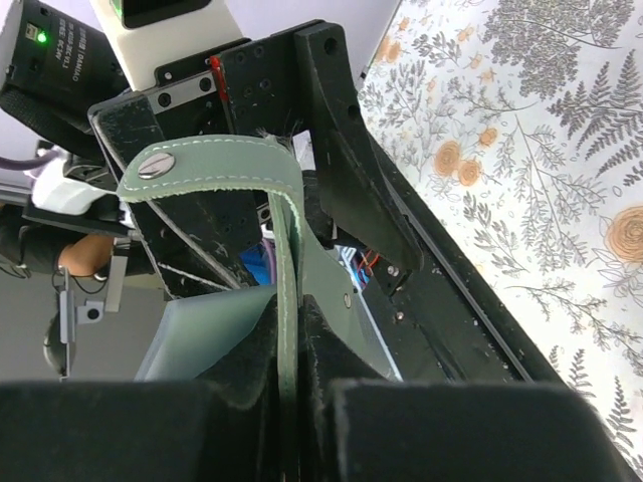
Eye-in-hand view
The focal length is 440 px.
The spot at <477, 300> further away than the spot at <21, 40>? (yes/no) Yes
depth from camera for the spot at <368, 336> Its depth is about 56.8 centimeters.
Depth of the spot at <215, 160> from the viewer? 10.7 centimeters, roughly.
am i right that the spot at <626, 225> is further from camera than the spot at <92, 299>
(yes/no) No
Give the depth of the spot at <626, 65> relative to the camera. I'd estimate 33.8 centimeters.
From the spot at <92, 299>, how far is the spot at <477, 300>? Estimated: 75.1 centimeters.
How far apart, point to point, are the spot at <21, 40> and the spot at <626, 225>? Best guess: 38.7 centimeters.
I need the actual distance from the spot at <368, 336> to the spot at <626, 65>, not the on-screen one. approx 38.3 centimeters
